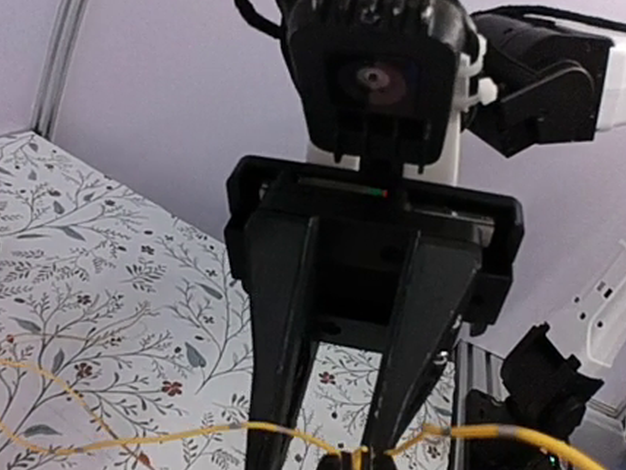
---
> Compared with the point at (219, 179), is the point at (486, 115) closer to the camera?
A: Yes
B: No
A: Yes
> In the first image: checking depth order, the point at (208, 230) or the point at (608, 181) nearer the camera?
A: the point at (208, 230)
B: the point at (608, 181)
B: the point at (608, 181)
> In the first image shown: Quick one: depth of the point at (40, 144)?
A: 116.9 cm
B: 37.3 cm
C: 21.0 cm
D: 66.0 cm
D: 66.0 cm
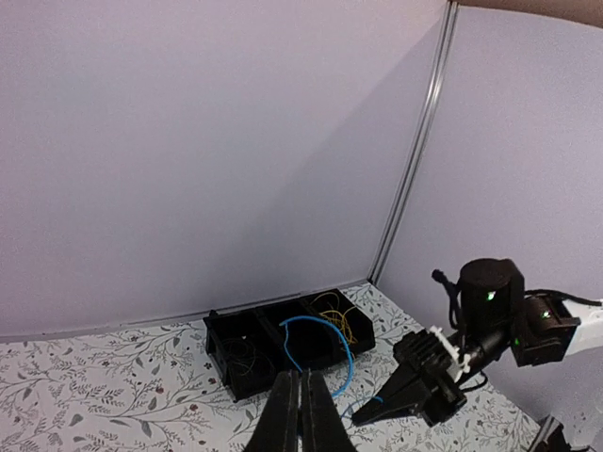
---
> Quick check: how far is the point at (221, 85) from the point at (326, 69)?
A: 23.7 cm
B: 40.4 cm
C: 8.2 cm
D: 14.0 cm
A: 23.7 cm
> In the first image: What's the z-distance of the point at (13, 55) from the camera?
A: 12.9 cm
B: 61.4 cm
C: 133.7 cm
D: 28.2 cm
B: 61.4 cm
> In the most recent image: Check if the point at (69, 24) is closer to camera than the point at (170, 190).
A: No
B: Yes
B: Yes
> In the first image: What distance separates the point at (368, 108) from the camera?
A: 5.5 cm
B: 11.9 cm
B: 11.9 cm
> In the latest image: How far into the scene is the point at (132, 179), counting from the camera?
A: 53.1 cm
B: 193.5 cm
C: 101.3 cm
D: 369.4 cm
A: 53.1 cm
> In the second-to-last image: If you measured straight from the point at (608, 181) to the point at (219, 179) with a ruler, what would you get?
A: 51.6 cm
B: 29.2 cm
A: 51.6 cm
